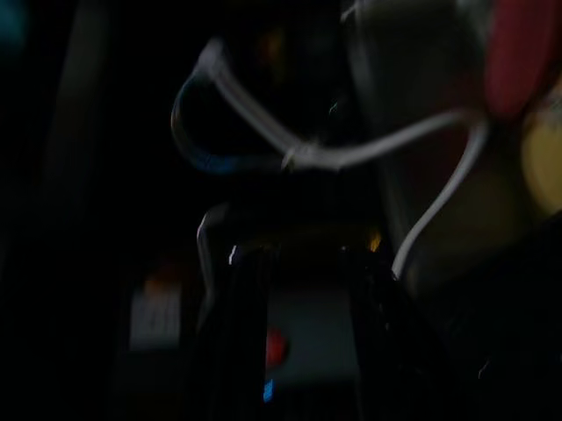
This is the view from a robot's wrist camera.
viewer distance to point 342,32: 0.612 meters
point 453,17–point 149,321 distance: 0.665 meters
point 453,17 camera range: 0.554 meters
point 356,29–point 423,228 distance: 0.355 meters
